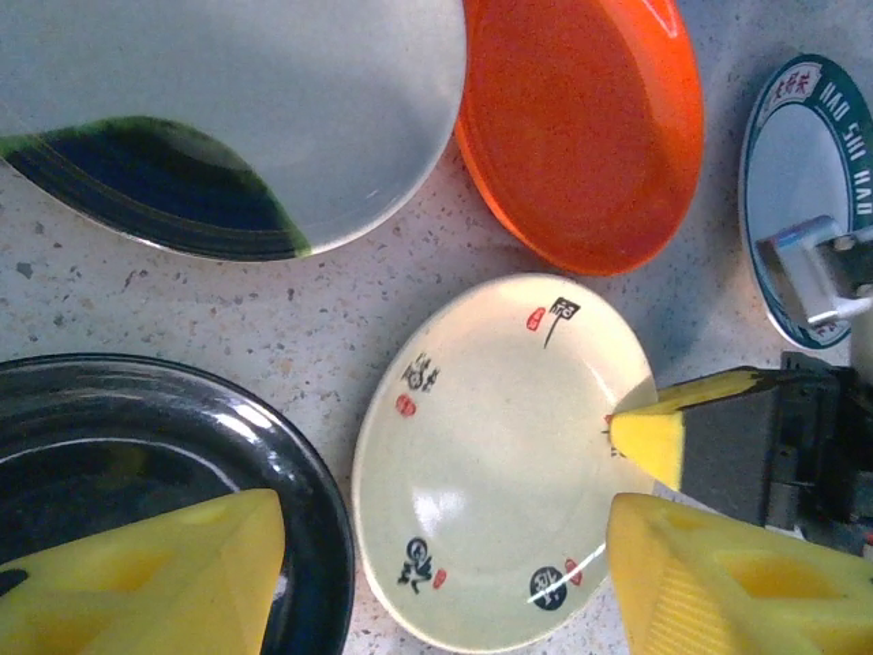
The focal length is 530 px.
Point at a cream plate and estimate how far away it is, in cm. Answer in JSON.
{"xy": [489, 474], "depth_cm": 22.6}
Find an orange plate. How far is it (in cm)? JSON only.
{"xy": [580, 123], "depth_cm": 24.1}
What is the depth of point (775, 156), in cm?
32.4
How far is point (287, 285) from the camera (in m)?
0.18
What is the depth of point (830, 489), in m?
0.20
